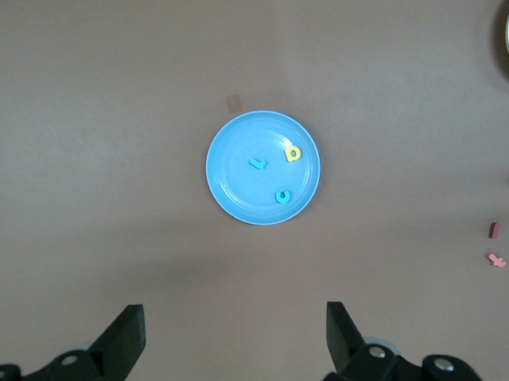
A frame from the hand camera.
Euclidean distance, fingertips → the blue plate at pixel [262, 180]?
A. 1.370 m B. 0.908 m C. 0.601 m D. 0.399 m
D
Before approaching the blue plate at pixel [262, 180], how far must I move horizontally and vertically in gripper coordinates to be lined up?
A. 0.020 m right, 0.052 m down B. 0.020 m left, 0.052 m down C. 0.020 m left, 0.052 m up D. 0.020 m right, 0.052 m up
D
